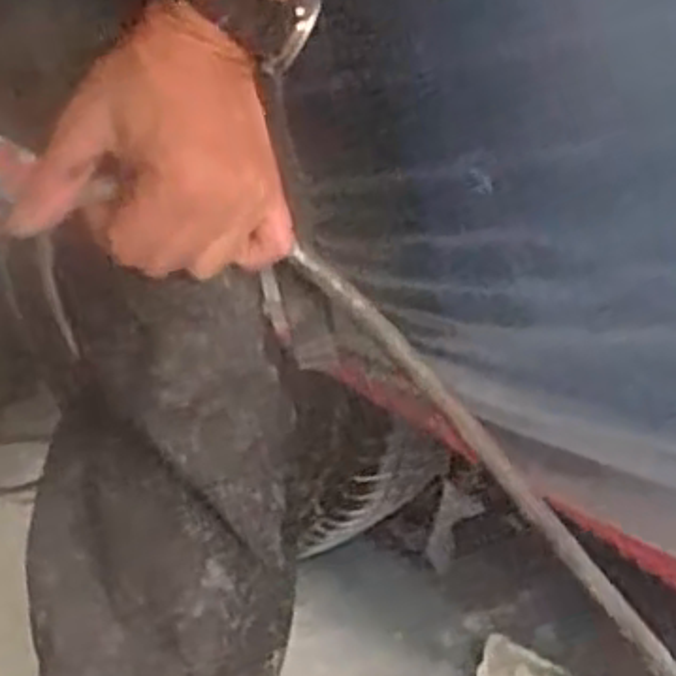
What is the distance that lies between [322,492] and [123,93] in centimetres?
46.7

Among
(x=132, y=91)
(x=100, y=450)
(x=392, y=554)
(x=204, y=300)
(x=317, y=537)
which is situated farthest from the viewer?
(x=392, y=554)

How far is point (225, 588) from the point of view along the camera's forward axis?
65.7 centimetres

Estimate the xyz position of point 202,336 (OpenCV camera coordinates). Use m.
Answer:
(-0.065, -0.001, 0.525)

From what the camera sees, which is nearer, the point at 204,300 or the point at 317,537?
the point at 204,300

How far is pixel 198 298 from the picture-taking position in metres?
0.521

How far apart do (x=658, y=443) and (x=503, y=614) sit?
1.472ft

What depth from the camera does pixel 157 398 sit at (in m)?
0.543

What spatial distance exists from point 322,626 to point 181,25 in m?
0.623

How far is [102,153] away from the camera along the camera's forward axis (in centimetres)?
46.9

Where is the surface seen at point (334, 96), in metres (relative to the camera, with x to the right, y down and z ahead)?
(-0.002, -0.153, 0.681)

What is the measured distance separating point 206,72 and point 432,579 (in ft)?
2.198

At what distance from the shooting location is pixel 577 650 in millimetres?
970

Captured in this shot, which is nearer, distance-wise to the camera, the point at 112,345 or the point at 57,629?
the point at 112,345

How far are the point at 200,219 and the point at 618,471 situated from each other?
29.4cm

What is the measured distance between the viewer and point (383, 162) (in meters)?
0.674

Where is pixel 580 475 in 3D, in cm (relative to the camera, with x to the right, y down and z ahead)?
(14.3, 8.1, 63.1)

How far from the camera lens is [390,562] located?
3.430ft

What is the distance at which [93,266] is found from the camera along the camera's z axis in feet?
1.748

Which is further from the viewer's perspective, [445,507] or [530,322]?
[445,507]

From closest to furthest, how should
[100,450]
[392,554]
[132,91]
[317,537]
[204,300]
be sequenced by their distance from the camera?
1. [132,91]
2. [204,300]
3. [100,450]
4. [317,537]
5. [392,554]

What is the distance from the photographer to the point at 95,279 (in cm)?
53.5

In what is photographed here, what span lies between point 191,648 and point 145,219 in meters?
0.320
